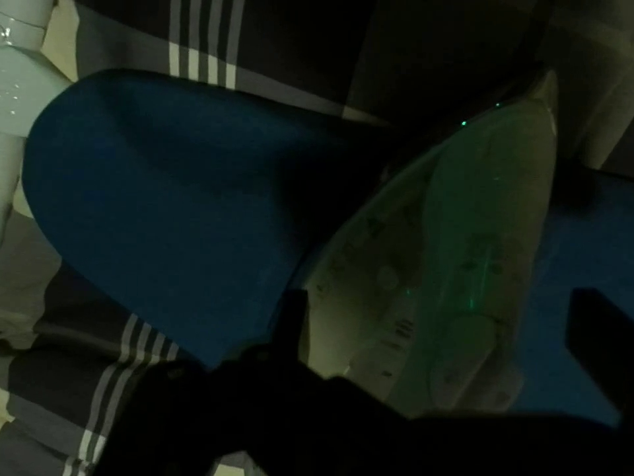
Input: distance from the spot at pixel 88,276 to the spot at pixel 428,157, in cm?
Output: 22.8 cm
Input: Where in the image can you see the iron?
Output: 454,264
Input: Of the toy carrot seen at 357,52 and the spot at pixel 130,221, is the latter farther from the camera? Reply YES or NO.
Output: I can't see the toy carrot here.
Input: Which is nearer to the camera, would you say: the spot at pixel 14,67 or the spot at pixel 481,224?
Output: the spot at pixel 481,224
